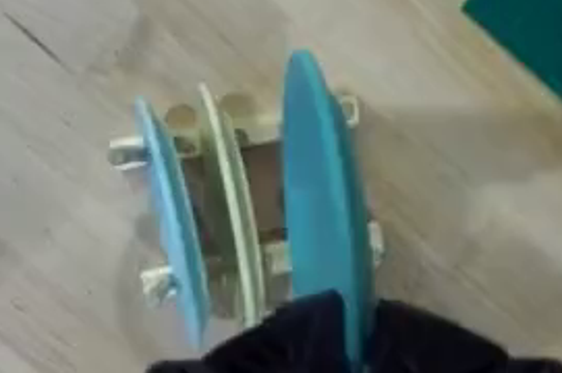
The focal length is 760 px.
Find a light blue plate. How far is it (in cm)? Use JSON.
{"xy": [173, 210], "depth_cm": 28.3}
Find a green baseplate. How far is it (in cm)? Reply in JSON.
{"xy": [546, 3], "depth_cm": 40.5}
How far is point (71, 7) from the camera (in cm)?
37.8
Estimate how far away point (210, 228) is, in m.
0.375
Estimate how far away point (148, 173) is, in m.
0.394
